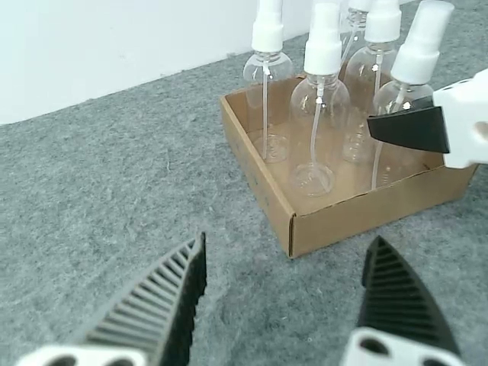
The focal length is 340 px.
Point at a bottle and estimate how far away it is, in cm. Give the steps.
Position in the image: (268, 68)
Endpoints: (245, 81), (285, 81)
Size in the image = 285 − 245 = 40 px
True size ≈ 3.0 cm
Distance from the camera = focal length × true size ÷ size in the image = 340 × 3.0 ÷ 40 = 25.5 cm
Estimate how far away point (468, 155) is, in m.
0.162
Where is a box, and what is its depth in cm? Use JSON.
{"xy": [307, 224], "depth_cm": 21.4}
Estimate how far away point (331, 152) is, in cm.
26.9
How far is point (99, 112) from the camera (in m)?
0.375
